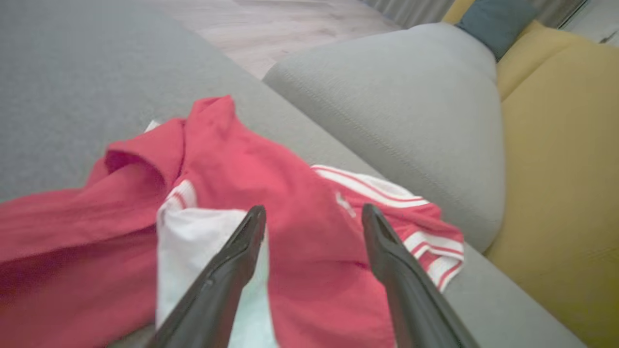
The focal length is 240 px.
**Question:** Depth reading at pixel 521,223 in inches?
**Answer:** 16.7 inches

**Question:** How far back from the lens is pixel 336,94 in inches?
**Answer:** 17.5 inches

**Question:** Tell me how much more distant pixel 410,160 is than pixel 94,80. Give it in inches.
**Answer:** 8.1 inches

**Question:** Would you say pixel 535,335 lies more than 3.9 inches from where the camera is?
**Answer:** yes

